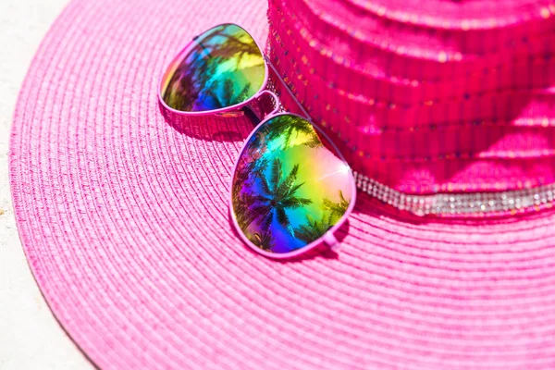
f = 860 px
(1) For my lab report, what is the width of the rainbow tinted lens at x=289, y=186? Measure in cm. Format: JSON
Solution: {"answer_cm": 6.1}
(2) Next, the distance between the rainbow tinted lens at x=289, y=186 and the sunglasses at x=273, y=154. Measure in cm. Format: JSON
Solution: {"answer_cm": 1.8}
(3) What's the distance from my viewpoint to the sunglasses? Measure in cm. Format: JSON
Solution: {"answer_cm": 39.6}
